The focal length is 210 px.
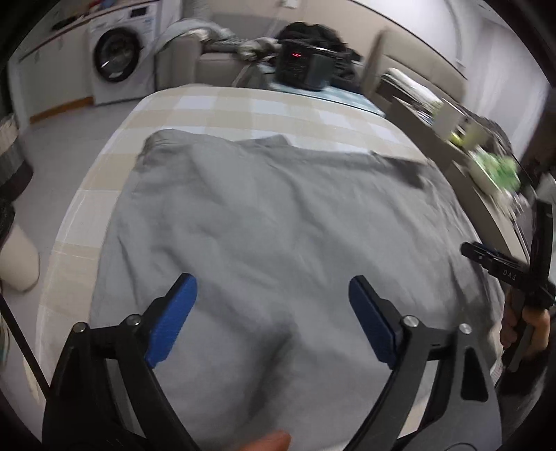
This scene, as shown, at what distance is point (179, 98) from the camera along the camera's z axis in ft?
1.259

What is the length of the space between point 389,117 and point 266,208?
34.29 inches

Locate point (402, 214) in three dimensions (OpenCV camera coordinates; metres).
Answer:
(0.184, -0.005, 0.269)

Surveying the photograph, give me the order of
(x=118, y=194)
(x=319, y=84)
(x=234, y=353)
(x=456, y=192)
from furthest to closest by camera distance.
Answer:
(x=319, y=84) > (x=456, y=192) > (x=118, y=194) > (x=234, y=353)

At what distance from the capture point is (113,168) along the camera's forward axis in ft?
0.729

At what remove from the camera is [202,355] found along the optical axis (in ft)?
0.408

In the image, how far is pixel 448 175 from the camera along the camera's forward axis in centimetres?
39.2

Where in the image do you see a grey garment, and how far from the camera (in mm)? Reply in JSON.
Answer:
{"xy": [271, 222], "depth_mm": 213}

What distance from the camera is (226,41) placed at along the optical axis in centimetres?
109.0

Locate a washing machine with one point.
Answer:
[118,56]

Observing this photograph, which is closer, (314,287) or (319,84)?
(314,287)

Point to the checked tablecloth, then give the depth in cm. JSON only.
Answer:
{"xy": [222, 108], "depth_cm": 37.1}

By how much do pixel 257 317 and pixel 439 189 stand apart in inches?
16.14

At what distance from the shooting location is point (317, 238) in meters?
0.212

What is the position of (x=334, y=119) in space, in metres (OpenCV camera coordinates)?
(0.137, -0.226, 0.440)

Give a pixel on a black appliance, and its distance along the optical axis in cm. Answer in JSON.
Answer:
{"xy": [306, 66], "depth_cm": 73.5}

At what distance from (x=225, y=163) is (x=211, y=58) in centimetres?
133.8

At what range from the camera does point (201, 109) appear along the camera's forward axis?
355mm

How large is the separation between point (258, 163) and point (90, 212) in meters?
0.217

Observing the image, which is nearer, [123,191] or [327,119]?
[123,191]

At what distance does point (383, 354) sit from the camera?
2.46 inches
